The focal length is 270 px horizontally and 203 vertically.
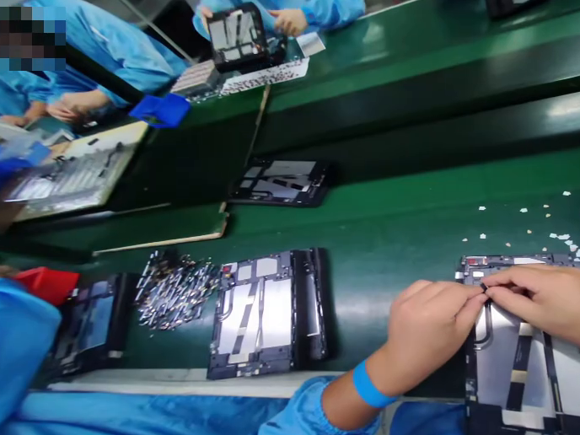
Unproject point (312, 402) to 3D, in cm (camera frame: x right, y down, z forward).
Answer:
(1.7, 26.3, 27.7)

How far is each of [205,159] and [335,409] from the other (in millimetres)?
844

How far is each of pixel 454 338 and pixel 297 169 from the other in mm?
570

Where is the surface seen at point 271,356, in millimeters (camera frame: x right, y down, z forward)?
(-30, 269, 411)

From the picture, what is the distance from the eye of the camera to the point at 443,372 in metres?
0.280

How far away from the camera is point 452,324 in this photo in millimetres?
198

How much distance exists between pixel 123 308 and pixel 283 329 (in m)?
0.472

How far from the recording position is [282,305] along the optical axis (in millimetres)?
454

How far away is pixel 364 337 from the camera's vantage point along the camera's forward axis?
0.387 metres

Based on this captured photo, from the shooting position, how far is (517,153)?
0.398 meters

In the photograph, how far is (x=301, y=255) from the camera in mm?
511

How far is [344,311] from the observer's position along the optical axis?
0.441 metres

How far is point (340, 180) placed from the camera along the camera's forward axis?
594mm

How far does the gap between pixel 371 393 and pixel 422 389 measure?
0.457 feet

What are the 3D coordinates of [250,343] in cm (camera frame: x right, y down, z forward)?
(-6.1, 25.9, 45.2)

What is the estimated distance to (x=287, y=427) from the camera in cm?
27.3

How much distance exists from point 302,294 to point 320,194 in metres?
0.273
